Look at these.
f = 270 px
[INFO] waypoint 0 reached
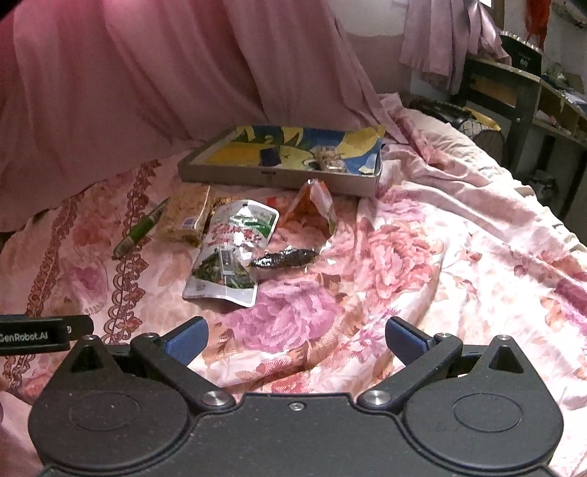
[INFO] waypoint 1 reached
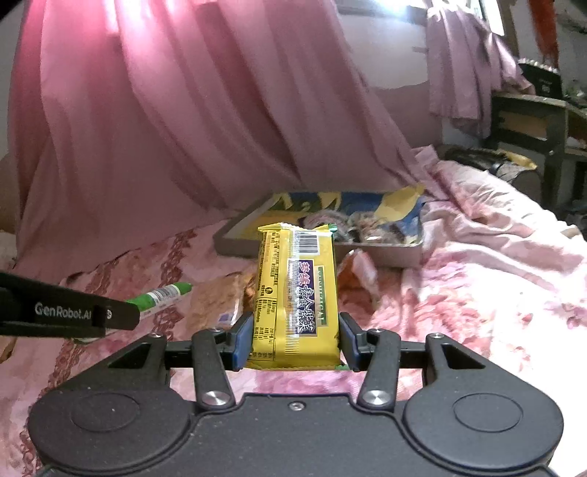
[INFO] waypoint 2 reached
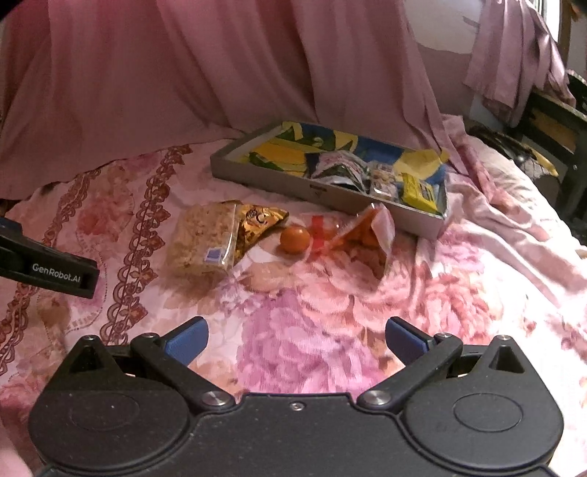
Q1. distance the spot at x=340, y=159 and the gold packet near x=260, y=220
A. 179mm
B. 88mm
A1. A.

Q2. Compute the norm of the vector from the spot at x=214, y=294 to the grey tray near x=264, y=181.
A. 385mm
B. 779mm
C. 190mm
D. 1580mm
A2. C.

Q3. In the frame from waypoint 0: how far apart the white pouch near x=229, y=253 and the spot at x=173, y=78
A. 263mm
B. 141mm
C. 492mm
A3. C.

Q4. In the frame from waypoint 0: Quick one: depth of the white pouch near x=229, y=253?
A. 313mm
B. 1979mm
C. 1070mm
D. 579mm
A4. A.

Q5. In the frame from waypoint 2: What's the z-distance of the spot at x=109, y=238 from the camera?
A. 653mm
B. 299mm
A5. B.

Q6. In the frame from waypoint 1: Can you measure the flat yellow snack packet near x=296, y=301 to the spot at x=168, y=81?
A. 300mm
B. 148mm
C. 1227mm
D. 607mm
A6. D.

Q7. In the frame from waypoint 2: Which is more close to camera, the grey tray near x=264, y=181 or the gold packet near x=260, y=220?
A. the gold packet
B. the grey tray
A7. A.

